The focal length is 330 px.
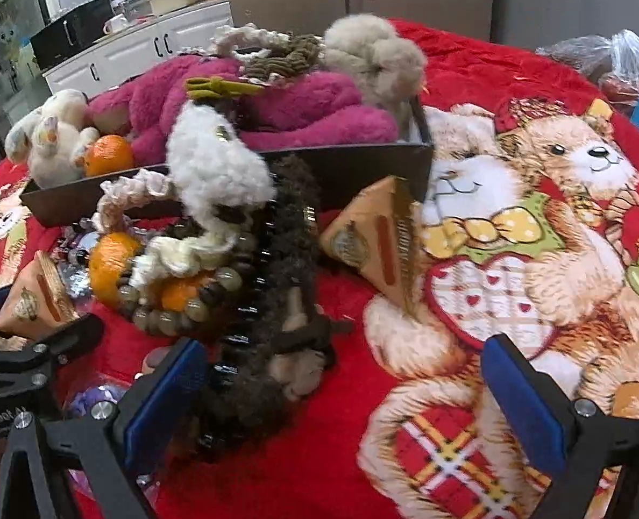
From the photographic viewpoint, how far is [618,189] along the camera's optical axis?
0.479 feet

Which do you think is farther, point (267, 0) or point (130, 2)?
point (130, 2)

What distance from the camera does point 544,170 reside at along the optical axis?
17.5cm

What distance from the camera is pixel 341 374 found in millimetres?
122

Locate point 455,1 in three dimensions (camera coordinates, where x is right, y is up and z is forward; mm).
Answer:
(437, 855, 777)

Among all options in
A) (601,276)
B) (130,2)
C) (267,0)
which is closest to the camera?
(601,276)

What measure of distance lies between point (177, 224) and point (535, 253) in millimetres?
183

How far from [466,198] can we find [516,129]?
0.094 metres

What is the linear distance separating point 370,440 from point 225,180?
0.103 m

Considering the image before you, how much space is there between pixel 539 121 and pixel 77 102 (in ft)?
1.273

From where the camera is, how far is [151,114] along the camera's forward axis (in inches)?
7.84

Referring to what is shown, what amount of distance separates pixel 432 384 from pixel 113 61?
1.933 m

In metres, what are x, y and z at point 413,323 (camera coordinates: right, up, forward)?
(0.038, -0.027, 0.130)

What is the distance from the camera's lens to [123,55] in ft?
4.077

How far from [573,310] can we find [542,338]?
2.5 cm

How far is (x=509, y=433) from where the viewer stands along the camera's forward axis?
0.095 meters

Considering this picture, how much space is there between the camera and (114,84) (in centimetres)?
135.9

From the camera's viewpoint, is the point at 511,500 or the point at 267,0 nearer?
the point at 511,500

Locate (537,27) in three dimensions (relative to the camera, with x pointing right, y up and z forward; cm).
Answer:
(64.5, 69.6, 64.3)

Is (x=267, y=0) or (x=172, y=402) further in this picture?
(x=267, y=0)

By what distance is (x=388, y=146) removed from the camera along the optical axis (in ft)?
0.472

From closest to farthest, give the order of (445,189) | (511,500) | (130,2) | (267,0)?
(511,500)
(445,189)
(267,0)
(130,2)

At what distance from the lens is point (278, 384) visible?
0.343ft
